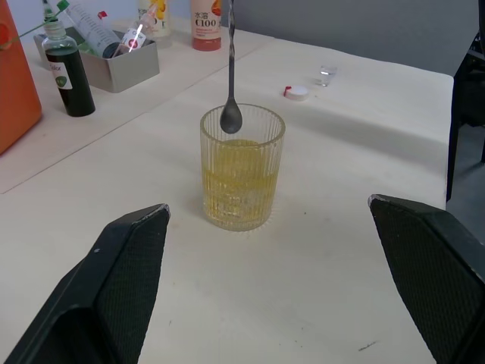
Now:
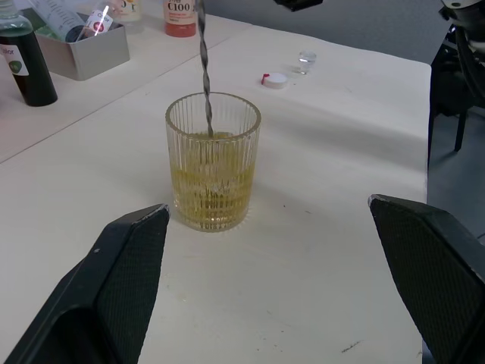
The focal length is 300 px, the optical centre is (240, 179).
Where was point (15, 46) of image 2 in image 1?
[62, 63]
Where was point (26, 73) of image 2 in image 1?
[70, 87]
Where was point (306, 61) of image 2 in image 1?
[327, 73]
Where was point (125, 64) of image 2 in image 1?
[155, 77]
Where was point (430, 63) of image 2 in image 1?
[452, 74]
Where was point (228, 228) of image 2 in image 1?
[253, 228]
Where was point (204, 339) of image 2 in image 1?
[230, 329]
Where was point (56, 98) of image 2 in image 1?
[94, 109]
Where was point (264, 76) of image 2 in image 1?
[287, 88]
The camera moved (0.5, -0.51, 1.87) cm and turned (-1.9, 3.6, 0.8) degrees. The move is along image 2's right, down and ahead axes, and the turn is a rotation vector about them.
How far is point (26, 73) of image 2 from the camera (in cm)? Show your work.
Match in image 1: (70, 87)
Lens distortion: small
Corrected for the turn = (70, 87) rotated by (1.9, -3.6, -0.8) degrees = (41, 75)
Parallax in x = 41 - 26 = 15 px
Pixels from centre = 41 - 240 = -199 px
Depth = (focal length * move right - pixels from centre * move ahead) / parallax = (300 * 0.5 - (-199) * 1.87) / 15 = (150 - (-372.13)) / 15 = 522.13 / 15 = 34.8 cm
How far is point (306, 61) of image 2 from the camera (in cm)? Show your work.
Match in image 1: (327, 73)
Lens distortion: small
Corrected for the turn = (327, 73) rotated by (1.9, -3.6, -0.8) degrees = (306, 62)
Parallax in y = 62 - 61 = 1 px, too small to triangulate
Estimated depth ≈ 49.7 cm
